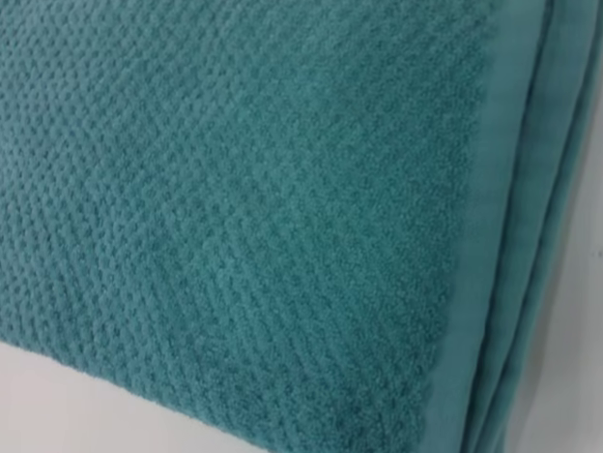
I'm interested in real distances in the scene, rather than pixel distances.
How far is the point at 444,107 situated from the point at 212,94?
92mm

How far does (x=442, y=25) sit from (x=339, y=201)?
0.07 meters

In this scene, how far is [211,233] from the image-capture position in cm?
23.3

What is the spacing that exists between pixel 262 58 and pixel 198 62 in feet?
0.10

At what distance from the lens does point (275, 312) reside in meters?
0.22

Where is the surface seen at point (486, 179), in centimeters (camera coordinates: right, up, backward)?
(6.0, 1.5, -19.7)

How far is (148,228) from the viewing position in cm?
24.5

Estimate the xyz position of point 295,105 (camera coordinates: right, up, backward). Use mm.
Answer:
(-2, 45, -224)

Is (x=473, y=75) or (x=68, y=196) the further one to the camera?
(x=68, y=196)

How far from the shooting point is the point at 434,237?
20.2 cm

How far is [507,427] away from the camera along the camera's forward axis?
21.5 centimetres

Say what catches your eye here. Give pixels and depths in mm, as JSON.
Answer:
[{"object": "towel", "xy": [231, 206], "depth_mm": 231}]

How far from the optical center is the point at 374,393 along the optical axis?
0.21 meters

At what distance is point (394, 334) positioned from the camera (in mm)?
205

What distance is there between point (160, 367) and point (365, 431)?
0.277 ft

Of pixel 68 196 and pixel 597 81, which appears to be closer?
pixel 597 81

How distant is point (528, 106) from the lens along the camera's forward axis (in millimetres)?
197
